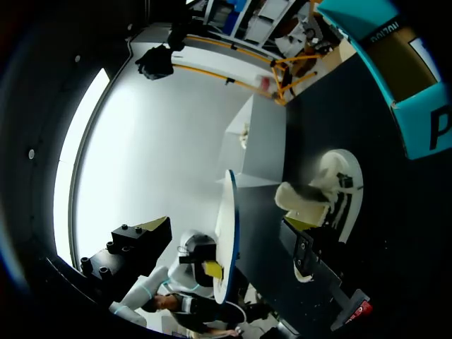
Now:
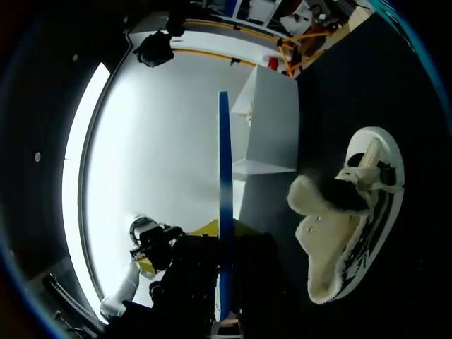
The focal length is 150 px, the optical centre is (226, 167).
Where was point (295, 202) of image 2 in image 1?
[280, 201]
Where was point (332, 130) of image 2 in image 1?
[310, 151]
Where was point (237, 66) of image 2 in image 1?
[232, 86]
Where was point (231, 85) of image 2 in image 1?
[225, 104]
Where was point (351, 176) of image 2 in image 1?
[318, 183]
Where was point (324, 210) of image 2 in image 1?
[301, 206]
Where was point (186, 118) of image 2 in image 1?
[180, 133]
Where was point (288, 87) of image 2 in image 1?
[278, 115]
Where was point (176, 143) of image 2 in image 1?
[169, 156]
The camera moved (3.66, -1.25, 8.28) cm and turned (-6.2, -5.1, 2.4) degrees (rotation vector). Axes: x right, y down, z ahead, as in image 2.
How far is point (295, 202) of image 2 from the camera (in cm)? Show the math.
Match in image 1: (280, 201)
Lens distortion: too large to triangulate
Depth ≈ 14.6 cm
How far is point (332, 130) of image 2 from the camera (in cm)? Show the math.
Match in image 1: (310, 151)
Lens distortion: too large to triangulate
Depth ≈ 23.9 cm
